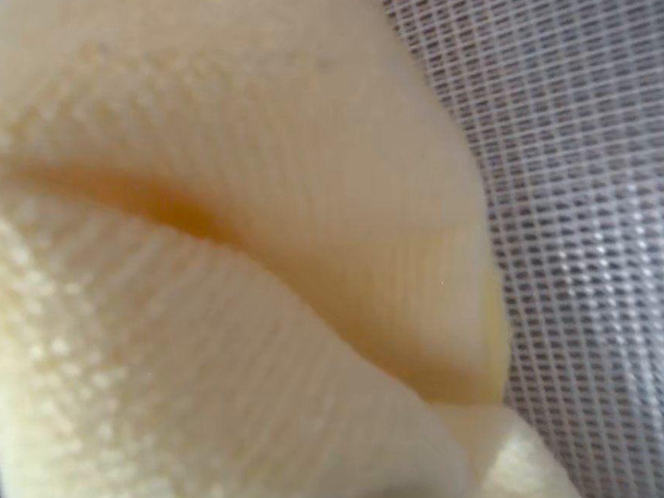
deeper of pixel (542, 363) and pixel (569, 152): pixel (542, 363)
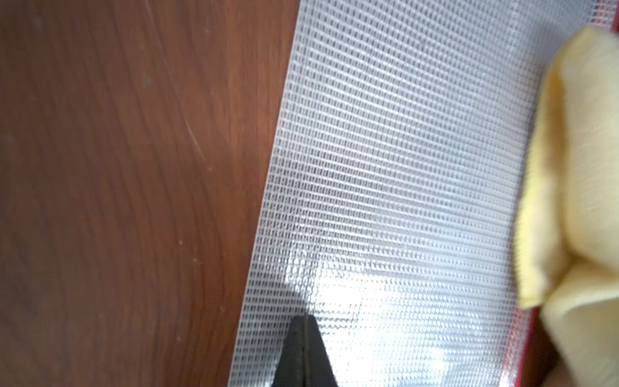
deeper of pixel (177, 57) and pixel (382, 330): pixel (382, 330)
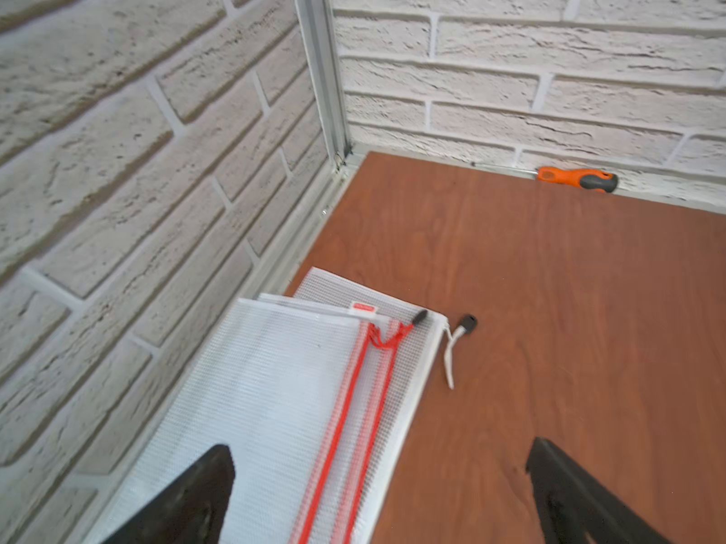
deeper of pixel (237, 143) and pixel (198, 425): pixel (237, 143)
